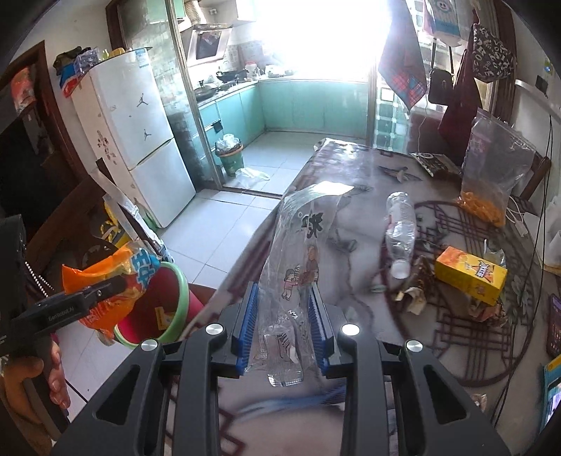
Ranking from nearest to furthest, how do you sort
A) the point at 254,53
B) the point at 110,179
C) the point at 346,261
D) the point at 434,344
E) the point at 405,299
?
the point at 434,344
the point at 405,299
the point at 346,261
the point at 110,179
the point at 254,53

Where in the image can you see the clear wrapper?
(298,267)

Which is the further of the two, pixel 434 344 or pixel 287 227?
pixel 434 344

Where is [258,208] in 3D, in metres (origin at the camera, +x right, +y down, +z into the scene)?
(-0.170, -0.211, 1.640)

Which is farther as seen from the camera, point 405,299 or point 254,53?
point 254,53

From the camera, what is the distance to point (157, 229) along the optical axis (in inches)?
64.54

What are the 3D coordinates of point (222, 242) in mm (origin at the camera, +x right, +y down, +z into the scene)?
(-399, 42, 1450)

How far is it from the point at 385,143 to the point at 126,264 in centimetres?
127.8

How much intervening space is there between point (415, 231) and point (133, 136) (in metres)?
1.618

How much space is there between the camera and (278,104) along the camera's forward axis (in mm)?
2394

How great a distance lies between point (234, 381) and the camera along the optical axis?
0.803 ft

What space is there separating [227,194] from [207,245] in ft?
1.913

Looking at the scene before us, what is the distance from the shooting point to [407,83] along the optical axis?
26.40 inches

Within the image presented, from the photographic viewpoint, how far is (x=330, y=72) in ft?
6.890

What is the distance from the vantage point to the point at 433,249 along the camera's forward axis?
341 mm

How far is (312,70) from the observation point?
221.7cm

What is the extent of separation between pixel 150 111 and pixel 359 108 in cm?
212.8

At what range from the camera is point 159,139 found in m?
1.320
